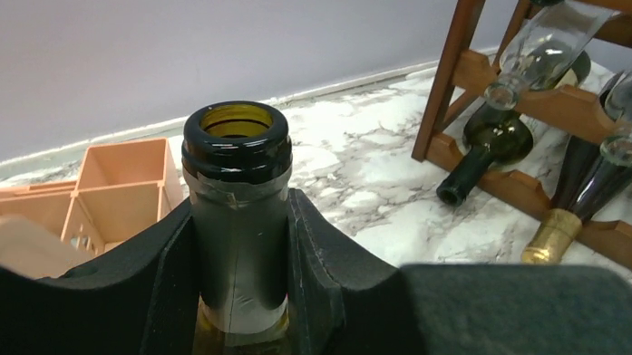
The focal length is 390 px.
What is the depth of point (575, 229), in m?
0.359
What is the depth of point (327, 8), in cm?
53.7
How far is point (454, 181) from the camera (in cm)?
41.4
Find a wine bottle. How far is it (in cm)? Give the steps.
Location: (550, 41)
Opposite edges: (520, 31), (565, 70)
Apparent size = √((565 - 520)² + (70 - 31)²) = 60 px
Physical size ≈ 5.4 cm
Distance from the camera = focal length × physical size / apparent size = 390 × 5.4 / 60 = 35.1 cm
